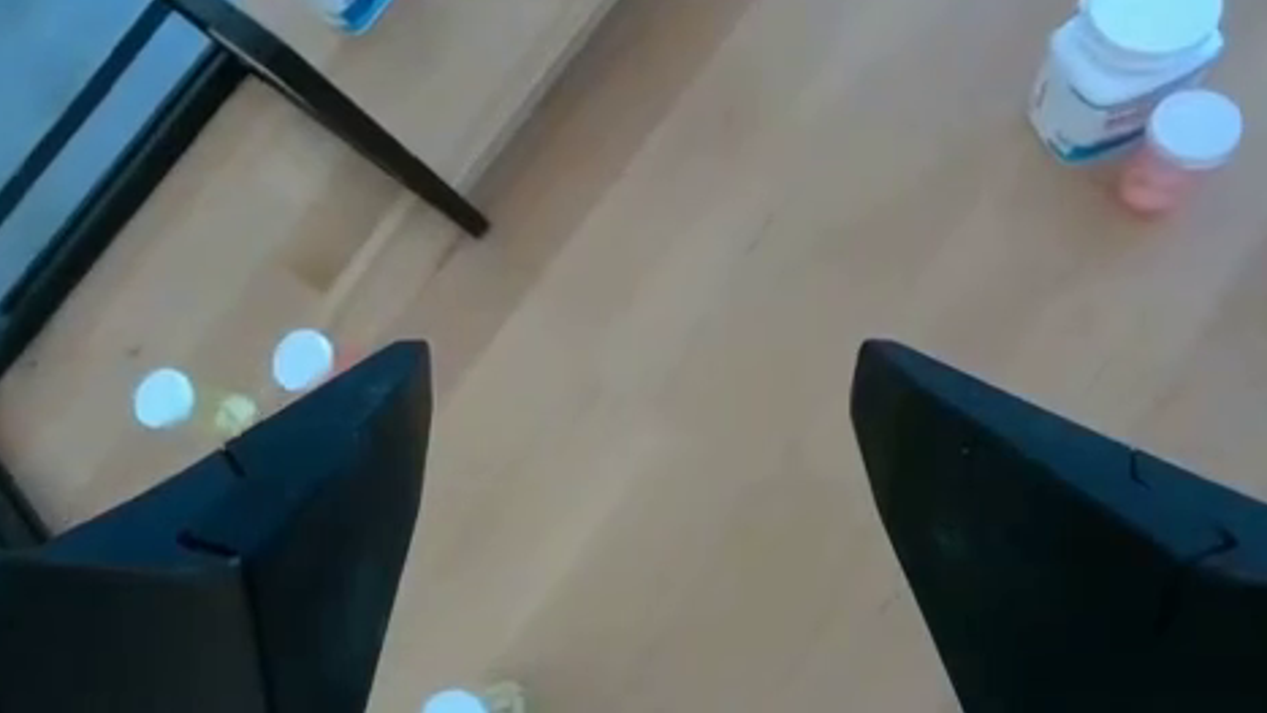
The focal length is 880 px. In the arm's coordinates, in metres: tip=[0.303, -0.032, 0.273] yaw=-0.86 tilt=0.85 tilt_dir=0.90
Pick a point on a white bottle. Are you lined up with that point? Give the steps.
White bottle: pixel (1132, 52)
Spot straight below the gripper: (724, 599)
Gap right in the image: about 0.158 m
Gap up in the image: about 0.161 m
Image right, in the arm's axes = (cos(yaw), sin(yaw)) = (cos(-0.86), sin(-0.86)) = (0.652, -0.758)
Image up, in the arm's axes = (-sin(yaw), cos(yaw)) = (0.758, 0.652)
Move = gap right * image right + gap up * image up = 0.158 * (0.652, -0.758) + 0.161 * (0.758, 0.652) = (0.225, -0.015) m
Target = tip + move = (0.303, -0.032) + (0.225, -0.015) = (0.528, -0.047) m
Distance to move = sqrt(0.225^2 + (-0.015)^2) = 0.225 m
Lined up (within 0.02 m)? 0.225 >= 0.02, so no
